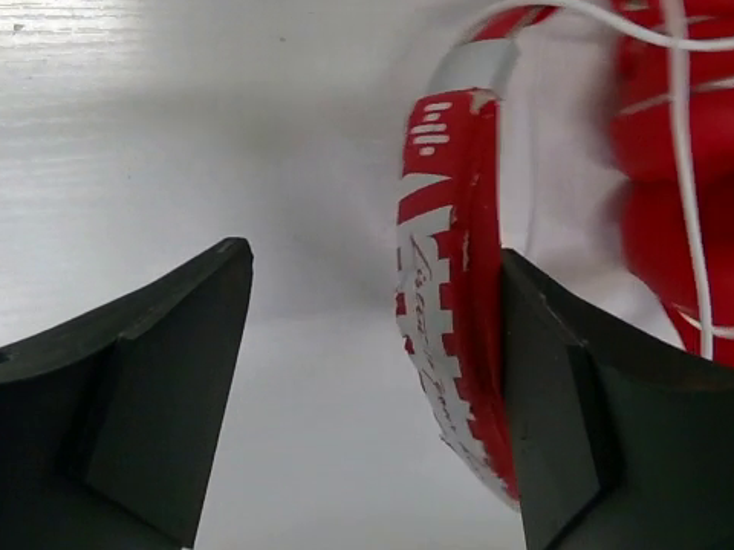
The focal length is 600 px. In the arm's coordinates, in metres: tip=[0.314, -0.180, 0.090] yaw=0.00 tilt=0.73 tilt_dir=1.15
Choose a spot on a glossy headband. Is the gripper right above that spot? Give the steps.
Glossy headband: pixel (444, 275)
Where the gripper would land: (306, 194)
Offset right in the picture ≈ 0.010 m
Offset up in the picture ≈ 0.003 m
Picture right, in the arm's axes = (cos(yaw), sin(yaw)) = (cos(0.00), sin(0.00)) = (1.000, 0.000)
Picture up, in the arm's axes = (-sin(yaw), cos(yaw)) = (0.000, 1.000)
Move = offset right * picture right + offset up * picture up = 0.010 * (1.000, 0.000) + 0.003 * (0.000, 1.000) = (0.010, 0.003) m
Target = tip + move = (0.314, -0.180) + (0.010, 0.003) = (0.324, -0.177) m
Distance to move = sqrt(0.010^2 + 0.003^2) = 0.010 m
Lined up (within 0.02 m)? 0.010 < 0.02, so yes
